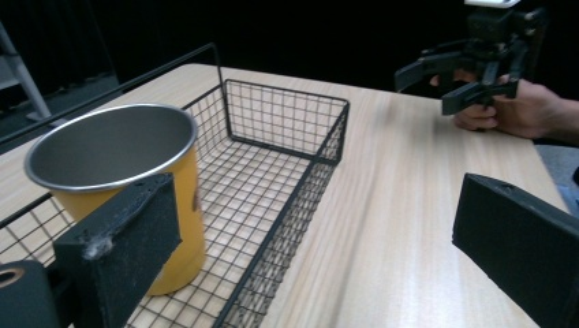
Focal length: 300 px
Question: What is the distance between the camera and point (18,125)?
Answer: I'd estimate 1678 mm.

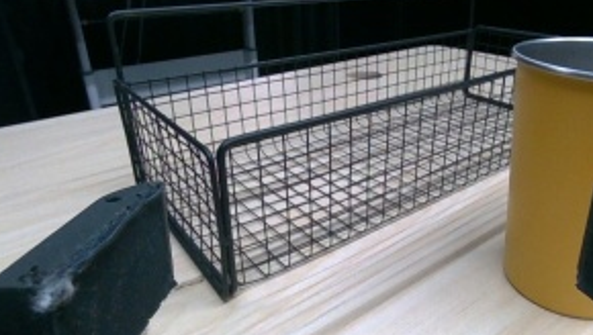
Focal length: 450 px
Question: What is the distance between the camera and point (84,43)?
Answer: I'd estimate 1843 mm.

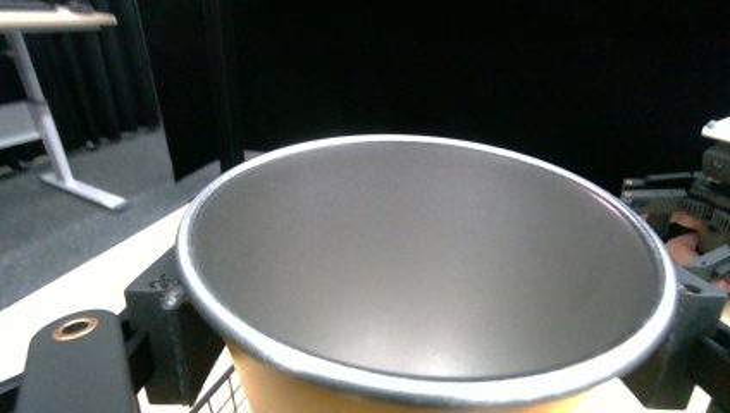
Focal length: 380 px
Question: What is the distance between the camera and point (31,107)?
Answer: I'd estimate 1464 mm.

